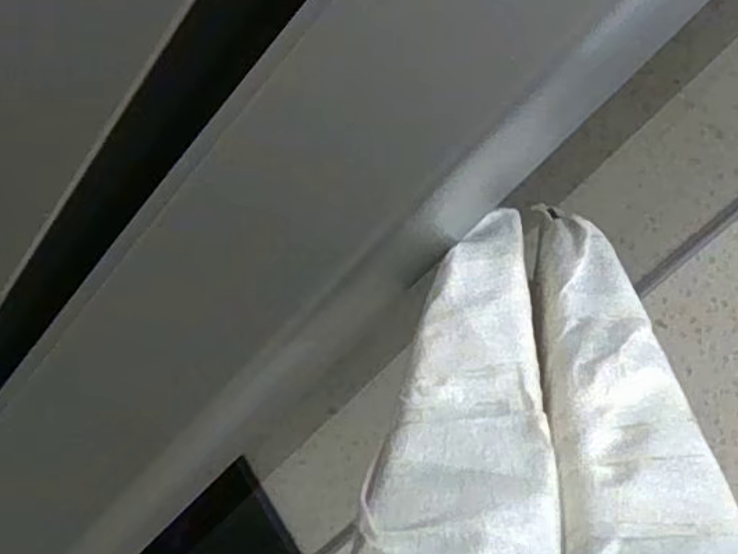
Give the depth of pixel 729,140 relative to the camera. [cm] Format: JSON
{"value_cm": 35.1}
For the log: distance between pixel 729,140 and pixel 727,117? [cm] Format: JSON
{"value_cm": 0.9}
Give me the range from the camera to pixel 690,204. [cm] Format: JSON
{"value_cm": 36.2}
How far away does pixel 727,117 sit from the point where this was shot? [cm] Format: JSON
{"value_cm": 34.9}
